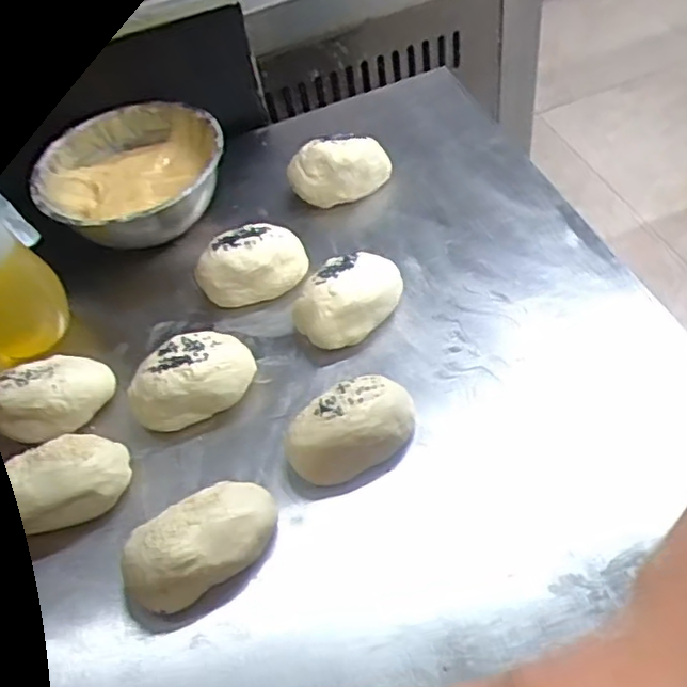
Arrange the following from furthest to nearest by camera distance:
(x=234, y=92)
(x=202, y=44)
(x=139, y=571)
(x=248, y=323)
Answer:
(x=234, y=92)
(x=202, y=44)
(x=248, y=323)
(x=139, y=571)

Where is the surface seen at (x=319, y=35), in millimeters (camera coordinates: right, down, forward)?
(-28, -362, 823)

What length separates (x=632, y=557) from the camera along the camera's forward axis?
1.353 ft

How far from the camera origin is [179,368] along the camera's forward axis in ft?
1.625

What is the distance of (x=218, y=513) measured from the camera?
0.427m

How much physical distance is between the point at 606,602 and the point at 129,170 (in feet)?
1.798

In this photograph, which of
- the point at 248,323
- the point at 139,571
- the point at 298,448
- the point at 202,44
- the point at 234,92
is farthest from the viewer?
the point at 234,92

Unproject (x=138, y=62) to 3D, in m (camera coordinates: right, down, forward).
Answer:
(-0.199, -0.273, 0.679)

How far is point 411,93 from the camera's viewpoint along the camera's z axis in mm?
720

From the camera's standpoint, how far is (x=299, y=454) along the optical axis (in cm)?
45.3

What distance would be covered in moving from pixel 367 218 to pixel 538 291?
0.172 m

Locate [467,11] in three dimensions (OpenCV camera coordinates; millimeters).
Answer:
(143, -382, 804)

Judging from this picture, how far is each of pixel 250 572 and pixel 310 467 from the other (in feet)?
0.246

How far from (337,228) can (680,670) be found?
0.474 metres

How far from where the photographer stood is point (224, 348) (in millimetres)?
516

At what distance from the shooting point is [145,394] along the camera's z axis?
497mm

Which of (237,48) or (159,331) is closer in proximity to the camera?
(159,331)

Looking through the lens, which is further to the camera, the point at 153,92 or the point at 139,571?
the point at 153,92

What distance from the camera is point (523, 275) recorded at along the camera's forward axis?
0.563 meters

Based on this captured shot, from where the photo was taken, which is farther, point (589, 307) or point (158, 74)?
point (158, 74)

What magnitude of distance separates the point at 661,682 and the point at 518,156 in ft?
1.640

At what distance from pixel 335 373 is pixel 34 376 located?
221 millimetres

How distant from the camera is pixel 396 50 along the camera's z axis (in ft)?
2.745
